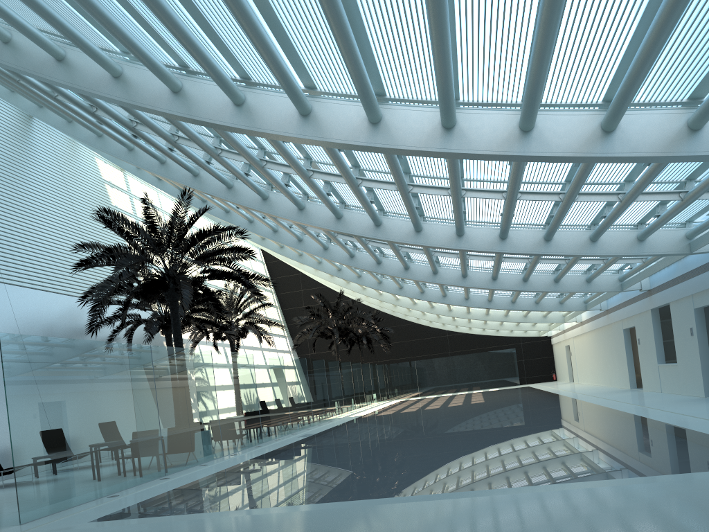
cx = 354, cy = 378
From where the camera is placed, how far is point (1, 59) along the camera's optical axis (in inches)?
351

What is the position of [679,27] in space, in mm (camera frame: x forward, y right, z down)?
(24836, 13375, -14436)

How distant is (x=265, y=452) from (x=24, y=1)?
34.1ft

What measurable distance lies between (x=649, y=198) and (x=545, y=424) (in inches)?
212

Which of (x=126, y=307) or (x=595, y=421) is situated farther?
(x=126, y=307)

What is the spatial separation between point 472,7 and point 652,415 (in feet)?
32.0

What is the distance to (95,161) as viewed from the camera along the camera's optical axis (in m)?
26.3

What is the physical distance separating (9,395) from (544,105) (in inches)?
316

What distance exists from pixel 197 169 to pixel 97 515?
9.54m

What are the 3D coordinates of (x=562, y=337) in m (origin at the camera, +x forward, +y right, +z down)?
(37.44, 12.91, -2.57)

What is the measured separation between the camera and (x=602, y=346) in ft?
87.3

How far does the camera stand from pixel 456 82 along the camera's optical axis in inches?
284

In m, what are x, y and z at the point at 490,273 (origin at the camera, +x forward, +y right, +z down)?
(19.48, 4.39, -3.39)

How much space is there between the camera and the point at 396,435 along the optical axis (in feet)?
51.0

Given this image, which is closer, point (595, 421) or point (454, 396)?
point (595, 421)

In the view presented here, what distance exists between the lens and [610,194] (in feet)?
33.8

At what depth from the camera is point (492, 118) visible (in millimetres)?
7534

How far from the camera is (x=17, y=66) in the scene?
8.85 metres

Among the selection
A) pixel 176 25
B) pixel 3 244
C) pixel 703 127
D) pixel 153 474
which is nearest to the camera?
pixel 176 25

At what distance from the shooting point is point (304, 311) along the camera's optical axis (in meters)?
46.4

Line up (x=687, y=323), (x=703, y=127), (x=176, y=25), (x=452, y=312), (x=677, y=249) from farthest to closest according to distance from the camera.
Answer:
1. (x=452, y=312)
2. (x=687, y=323)
3. (x=677, y=249)
4. (x=703, y=127)
5. (x=176, y=25)

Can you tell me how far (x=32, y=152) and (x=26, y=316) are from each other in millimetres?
7350

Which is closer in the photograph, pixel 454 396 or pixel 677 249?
pixel 677 249
